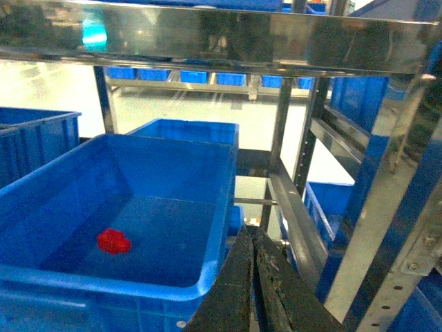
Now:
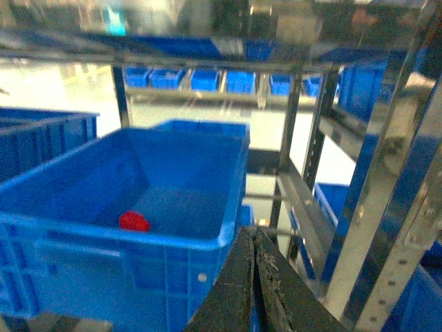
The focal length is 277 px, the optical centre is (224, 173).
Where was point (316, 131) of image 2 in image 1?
[308, 132]
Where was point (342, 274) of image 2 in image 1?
[334, 301]
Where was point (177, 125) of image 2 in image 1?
[164, 125]
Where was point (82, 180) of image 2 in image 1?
[55, 198]
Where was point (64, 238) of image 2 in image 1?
[21, 287]
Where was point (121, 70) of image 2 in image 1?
[103, 68]
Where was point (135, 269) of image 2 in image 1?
[106, 318]
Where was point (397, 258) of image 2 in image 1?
[393, 283]
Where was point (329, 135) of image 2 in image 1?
[320, 138]
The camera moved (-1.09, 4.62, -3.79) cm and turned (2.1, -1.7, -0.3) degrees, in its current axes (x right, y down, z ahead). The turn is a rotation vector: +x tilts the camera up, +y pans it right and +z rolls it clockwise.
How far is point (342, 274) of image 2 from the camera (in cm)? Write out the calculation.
Same point in image 1: (334, 301)
Lens distortion: small
Without the rotation = (334, 301) rotated by (-2.1, 1.7, 0.3) degrees = (345, 316)
Parallax in y = 316 - 274 = 42 px
Pixels from centre = 316 - 173 = 143 px
Depth = (focal length * move down - pixels from centre * move ahead) / parallax = (277 * 4.62 - 143 * (-3.79)) / 42 = (1279.74 - (-541.97)) / 42 = 1821.71 / 42 = 43.4 cm
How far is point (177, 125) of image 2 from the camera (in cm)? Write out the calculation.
Same point in image 1: (164, 125)
Lens distortion: small
Without the rotation = (164, 125) rotated by (-2.1, 1.7, 0.3) degrees = (173, 135)
Parallax in y = 135 - 125 = 10 px
Pixels from centre = 135 - 173 = -38 px
Depth = (focal length * move down - pixels from centre * move ahead) / parallax = (277 * 4.62 - (-38) * (-3.79)) / 10 = (1279.74 - 144.02) / 10 = 1135.72 / 10 = 113.6 cm
